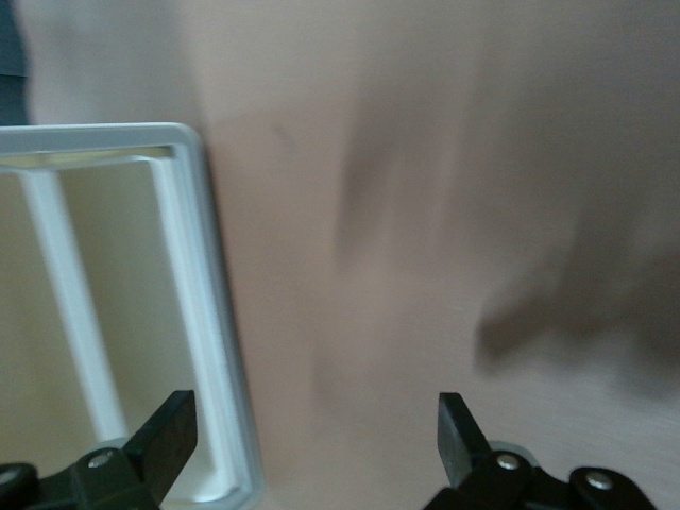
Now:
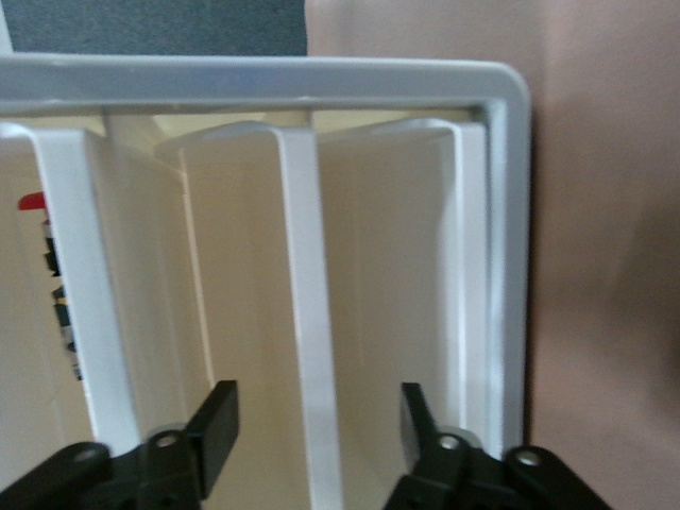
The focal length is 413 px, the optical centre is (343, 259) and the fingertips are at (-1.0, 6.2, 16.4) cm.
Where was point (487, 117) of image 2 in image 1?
[175, 152]
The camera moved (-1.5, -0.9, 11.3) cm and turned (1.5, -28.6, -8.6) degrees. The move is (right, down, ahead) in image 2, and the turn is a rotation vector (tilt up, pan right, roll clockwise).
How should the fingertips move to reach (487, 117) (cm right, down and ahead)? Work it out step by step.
Match in image 1: (175, 152)
Lens distortion: small
With the camera's turn undone = (175, 152) rotated by (-1.5, 28.6, 8.6) degrees = (405, 162)
Shift in x = 405 - 487 = -82 px
Pixels from centre = 405 - 343 = 62 px
Depth = (focal length * move right - pixels from centre * move ahead) / shift = (413 * (-1.5) - 62 * 11.3) / (-82) = (-619.5 - 700.6) / (-82) = -1320.1 / (-82) = 16.1 cm
Right of the camera = (x - centre x) * depth / focal length = (487 - 343) * 16.1 / 413 = 5.6 cm
Down from the camera = (y - centre y) * depth / focal length = (117 - 259) * 16.1 / 413 = -5.5 cm
Offset = (right, down, depth) - fingertips = (5.6, -5.5, 16.1) - (-1.0, 6.2, 16.4) = (6.6, -11.7, -0.3) cm
Between the fingers? no
